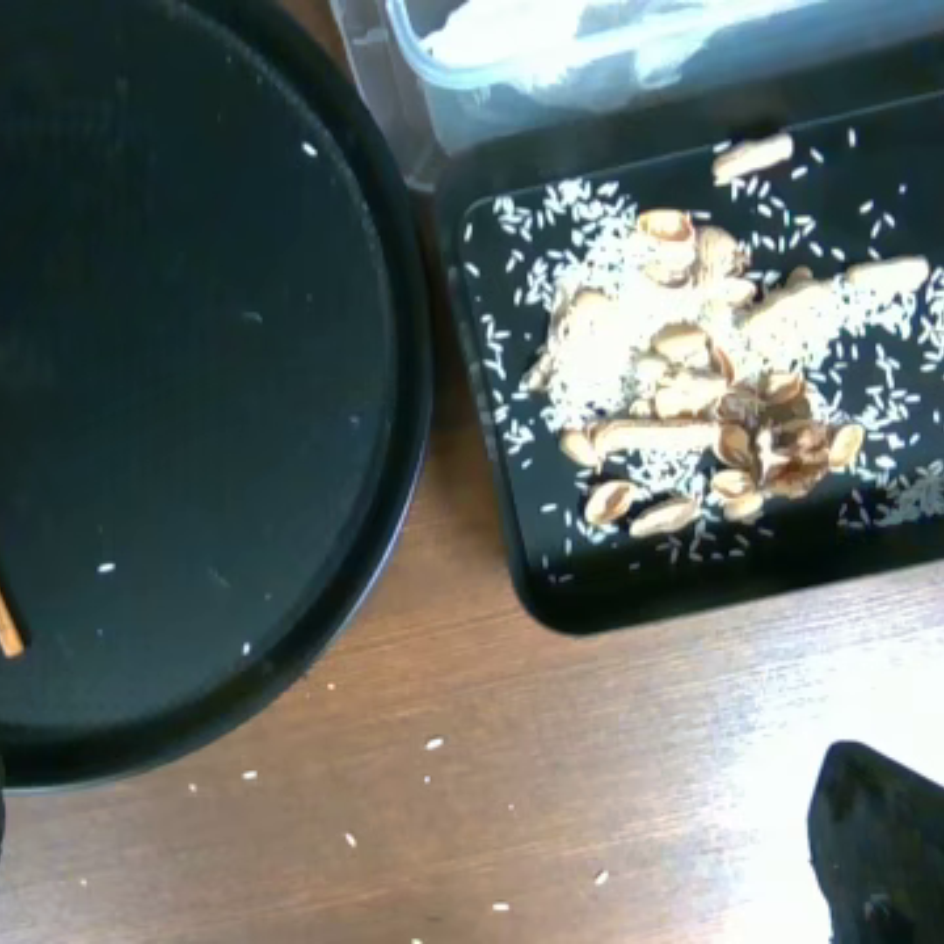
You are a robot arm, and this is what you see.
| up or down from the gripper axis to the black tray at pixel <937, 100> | up |
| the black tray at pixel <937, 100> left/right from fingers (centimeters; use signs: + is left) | -21.5 |
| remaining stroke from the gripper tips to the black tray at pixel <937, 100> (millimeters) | 303 |
